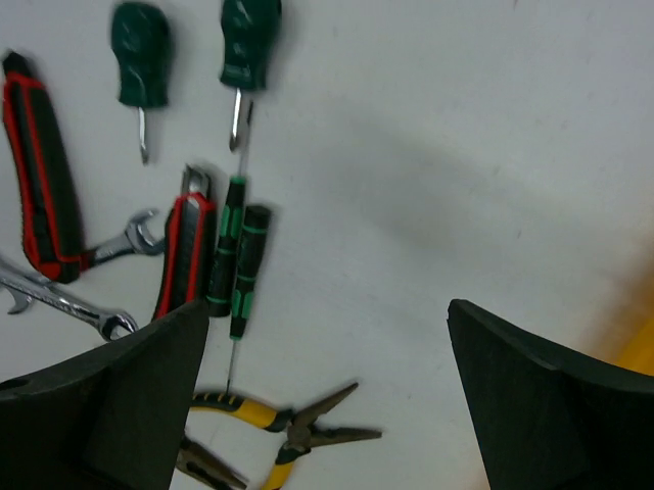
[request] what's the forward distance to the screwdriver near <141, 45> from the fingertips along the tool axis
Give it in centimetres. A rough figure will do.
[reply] 16 centimetres
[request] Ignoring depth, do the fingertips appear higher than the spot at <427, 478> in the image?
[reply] yes
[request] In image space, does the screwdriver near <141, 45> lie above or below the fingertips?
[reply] above
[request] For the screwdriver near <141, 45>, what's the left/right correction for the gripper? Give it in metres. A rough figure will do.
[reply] 0.11 metres left
